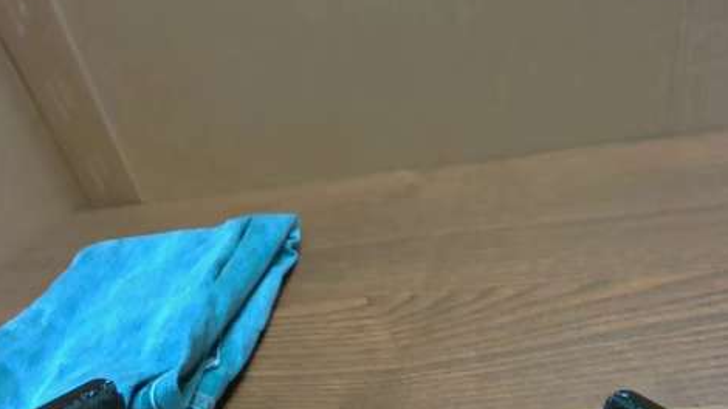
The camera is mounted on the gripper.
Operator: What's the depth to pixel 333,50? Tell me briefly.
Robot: The camera is separated from pixel 333,50 by 57.0 centimeters.
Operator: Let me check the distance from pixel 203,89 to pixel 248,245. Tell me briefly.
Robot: Between pixel 203,89 and pixel 248,245, the distance is 26.9 centimeters.
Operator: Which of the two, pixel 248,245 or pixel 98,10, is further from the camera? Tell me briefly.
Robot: Depth comparison of pixel 248,245 and pixel 98,10: the farther is pixel 98,10.
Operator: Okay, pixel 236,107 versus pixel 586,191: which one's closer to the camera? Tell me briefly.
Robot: Of pixel 236,107 and pixel 586,191, nearest the camera position is pixel 586,191.
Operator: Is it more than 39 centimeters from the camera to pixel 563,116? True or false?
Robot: True.
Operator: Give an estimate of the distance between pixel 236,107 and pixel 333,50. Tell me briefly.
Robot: The estimated distance from pixel 333,50 to pixel 236,107 is 14.1 centimeters.
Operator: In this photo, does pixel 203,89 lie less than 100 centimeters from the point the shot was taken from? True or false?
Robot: True.
